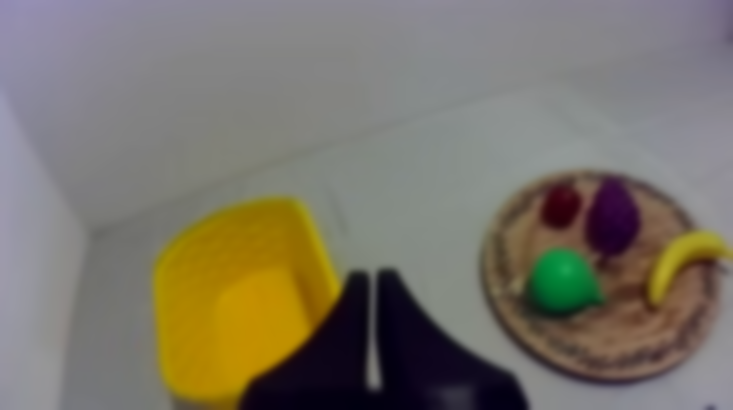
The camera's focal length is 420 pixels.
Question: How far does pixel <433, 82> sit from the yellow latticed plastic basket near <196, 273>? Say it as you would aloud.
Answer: Fifty-one centimetres.

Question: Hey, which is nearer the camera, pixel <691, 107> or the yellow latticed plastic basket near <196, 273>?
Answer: The yellow latticed plastic basket near <196, 273>.

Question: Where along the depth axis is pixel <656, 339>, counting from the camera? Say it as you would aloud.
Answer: Thirty-seven centimetres.

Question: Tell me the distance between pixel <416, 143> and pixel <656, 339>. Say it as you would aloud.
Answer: Fifty centimetres.

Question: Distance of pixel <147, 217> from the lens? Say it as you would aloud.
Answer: Seventy-two centimetres.

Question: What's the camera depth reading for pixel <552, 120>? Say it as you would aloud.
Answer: Seventy-one centimetres.

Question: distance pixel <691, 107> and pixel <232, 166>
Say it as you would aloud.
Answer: Ninety-three centimetres.

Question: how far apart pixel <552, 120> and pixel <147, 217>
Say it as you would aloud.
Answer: Seventy-seven centimetres.

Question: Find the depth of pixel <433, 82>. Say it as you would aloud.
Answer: Seventy-three centimetres.

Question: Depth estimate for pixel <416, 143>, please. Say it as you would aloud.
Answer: Seventy-two centimetres.

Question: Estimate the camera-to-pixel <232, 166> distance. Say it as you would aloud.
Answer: Seventy-one centimetres.

